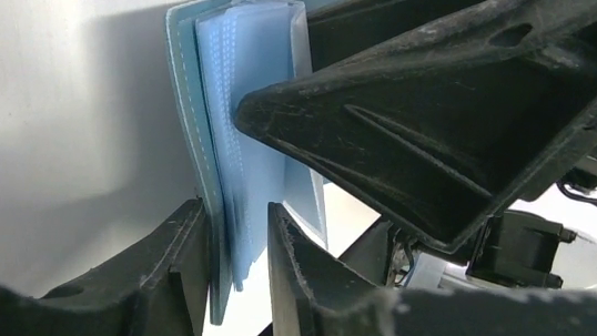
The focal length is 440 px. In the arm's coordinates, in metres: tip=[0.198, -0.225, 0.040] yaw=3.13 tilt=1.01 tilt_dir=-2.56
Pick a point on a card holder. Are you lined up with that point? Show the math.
Card holder: pixel (225, 196)
Going straight down, the gripper lands at: (237, 206)
Error right in the picture ≈ -0.004 m
Error up in the picture ≈ 0.005 m
Picture right, in the arm's axes = (cos(yaw), sin(yaw)) = (cos(3.13), sin(3.13)) = (-1.000, 0.012)
Picture up, in the arm's axes = (-sin(yaw), cos(yaw)) = (-0.012, -1.000)
Move = error right * picture right + error up * picture up = -0.004 * (-1.000, 0.012) + 0.005 * (-0.012, -1.000) = (0.004, -0.005) m
New position = tip + move = (0.198, -0.225) + (0.004, -0.005) = (0.202, -0.230) m
Length of the move = sqrt(0.004^2 + (-0.005)^2) = 0.006 m
Lined up (within 0.02 m)? 0.006 < 0.02, so yes
